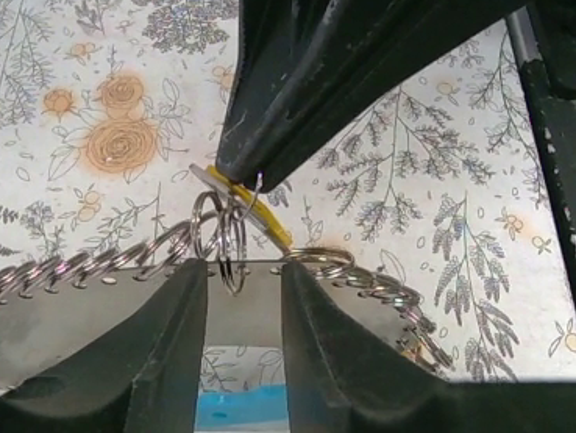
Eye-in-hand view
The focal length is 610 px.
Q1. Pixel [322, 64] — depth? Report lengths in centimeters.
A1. 11.6

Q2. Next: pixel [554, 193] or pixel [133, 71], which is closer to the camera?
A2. pixel [554, 193]

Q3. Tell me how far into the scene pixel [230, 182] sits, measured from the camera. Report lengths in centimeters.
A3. 14.3

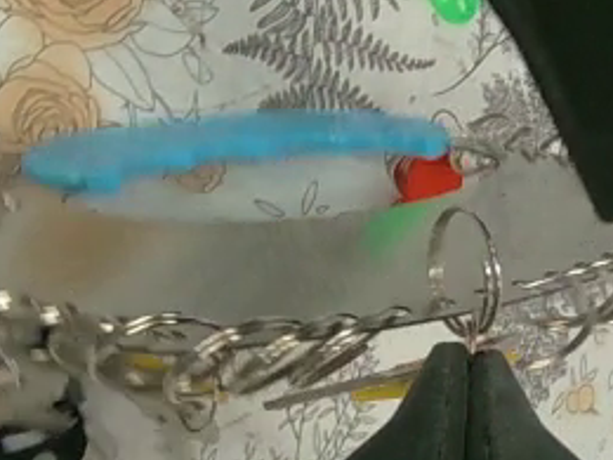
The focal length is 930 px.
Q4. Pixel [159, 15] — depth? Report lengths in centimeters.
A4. 25.7

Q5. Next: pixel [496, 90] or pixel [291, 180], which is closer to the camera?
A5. pixel [291, 180]

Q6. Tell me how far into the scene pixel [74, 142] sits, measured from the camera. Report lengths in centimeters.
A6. 23.7

